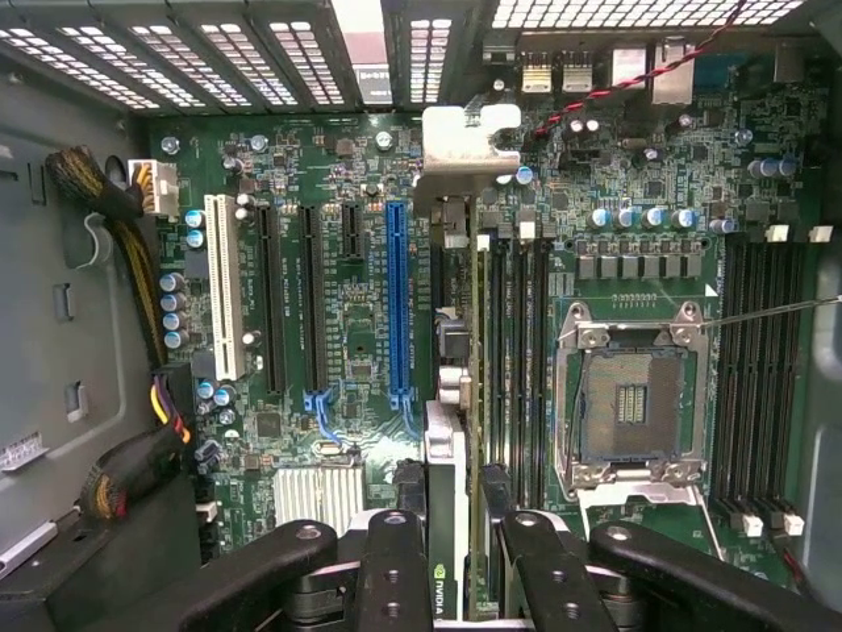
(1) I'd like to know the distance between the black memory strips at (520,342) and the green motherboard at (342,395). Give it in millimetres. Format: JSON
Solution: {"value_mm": 92}
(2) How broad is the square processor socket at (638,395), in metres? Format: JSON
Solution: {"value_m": 0.078}
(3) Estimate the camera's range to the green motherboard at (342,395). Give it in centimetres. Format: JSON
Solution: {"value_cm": 25.9}
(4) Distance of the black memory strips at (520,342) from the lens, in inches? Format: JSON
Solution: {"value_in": 10.1}
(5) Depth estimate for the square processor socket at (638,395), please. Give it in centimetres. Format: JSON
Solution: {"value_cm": 26.0}
